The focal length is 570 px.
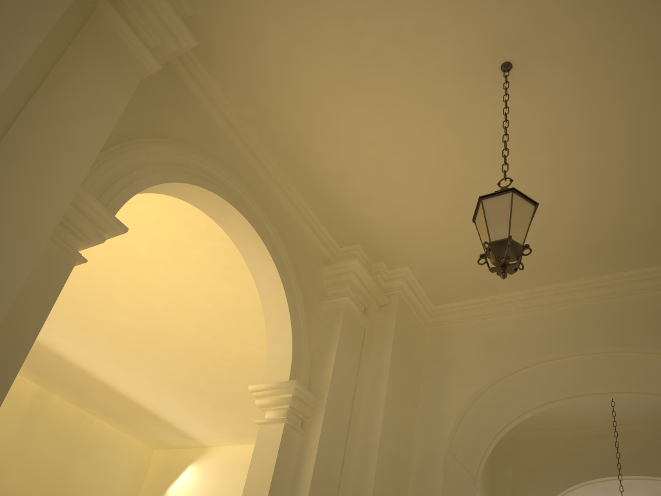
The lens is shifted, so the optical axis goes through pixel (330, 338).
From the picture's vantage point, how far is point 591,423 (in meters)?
10.9

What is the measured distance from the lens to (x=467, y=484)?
8066 millimetres

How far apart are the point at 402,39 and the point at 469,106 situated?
0.97m

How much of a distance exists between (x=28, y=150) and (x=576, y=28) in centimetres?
455

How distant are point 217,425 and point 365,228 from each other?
889cm

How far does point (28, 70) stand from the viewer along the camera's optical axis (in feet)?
12.8

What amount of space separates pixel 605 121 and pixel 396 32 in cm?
225

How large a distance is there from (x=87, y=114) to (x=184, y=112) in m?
1.61

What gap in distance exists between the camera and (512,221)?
4.06m

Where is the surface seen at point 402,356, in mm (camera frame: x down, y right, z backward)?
(257, 997, -7828)

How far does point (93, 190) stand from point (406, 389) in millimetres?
4783

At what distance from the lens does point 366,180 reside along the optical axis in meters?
6.78

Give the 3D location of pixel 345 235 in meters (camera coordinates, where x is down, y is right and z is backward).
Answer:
(-1.39, 0.20, -7.65)

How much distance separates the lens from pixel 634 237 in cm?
681

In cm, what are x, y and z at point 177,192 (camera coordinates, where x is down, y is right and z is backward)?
(-147, -154, -570)

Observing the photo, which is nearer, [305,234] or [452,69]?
[452,69]

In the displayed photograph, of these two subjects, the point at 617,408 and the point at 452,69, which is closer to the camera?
the point at 452,69

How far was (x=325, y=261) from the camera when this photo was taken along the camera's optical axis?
25.4 ft

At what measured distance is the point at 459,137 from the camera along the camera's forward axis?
19.8 ft

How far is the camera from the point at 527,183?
6.41m

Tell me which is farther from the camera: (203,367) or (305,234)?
(203,367)

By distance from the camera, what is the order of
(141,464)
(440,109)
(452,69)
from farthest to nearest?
(141,464)
(440,109)
(452,69)

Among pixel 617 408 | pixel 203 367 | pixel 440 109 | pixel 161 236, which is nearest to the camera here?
pixel 440 109
